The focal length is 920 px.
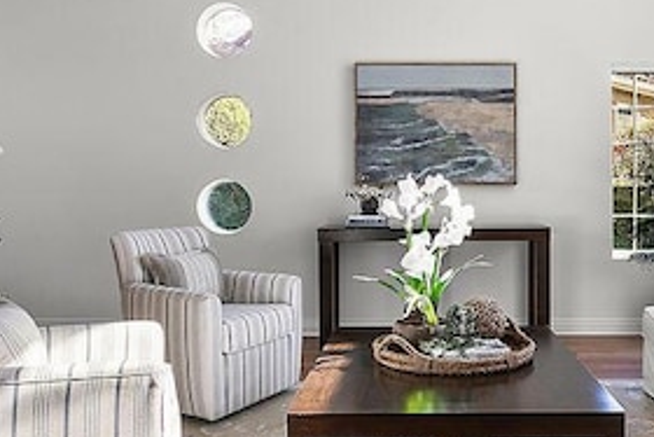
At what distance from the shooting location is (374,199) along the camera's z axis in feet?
19.5

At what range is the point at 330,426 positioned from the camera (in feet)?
8.78

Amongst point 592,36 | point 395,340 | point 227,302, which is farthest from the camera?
point 592,36

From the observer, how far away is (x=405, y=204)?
11.0 feet

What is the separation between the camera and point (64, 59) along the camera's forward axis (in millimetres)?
6507

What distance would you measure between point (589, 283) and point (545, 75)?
1.47m

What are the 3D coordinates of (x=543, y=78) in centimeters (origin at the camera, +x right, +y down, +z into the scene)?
(148, -96, 613)

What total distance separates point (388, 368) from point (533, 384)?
543 millimetres

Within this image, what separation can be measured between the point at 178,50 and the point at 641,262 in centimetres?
346

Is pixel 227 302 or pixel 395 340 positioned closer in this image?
pixel 395 340

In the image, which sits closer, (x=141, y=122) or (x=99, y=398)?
(x=99, y=398)

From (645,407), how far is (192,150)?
3562 millimetres

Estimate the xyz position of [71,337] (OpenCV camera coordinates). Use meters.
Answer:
(-0.87, 0.41, 3.32)

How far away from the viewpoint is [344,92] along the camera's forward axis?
247 inches

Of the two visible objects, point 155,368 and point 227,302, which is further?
point 227,302

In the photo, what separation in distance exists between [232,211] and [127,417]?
13.4 ft

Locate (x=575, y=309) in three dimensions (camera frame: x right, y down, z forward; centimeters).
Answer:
(172, 63, 619)

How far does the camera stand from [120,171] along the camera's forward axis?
6471 millimetres

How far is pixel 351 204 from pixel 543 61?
164cm

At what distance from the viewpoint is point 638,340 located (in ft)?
19.4

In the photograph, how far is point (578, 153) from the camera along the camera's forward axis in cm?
613

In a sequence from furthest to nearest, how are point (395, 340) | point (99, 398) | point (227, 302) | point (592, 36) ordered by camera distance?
point (592, 36), point (227, 302), point (395, 340), point (99, 398)

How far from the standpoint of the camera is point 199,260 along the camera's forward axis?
4692 mm
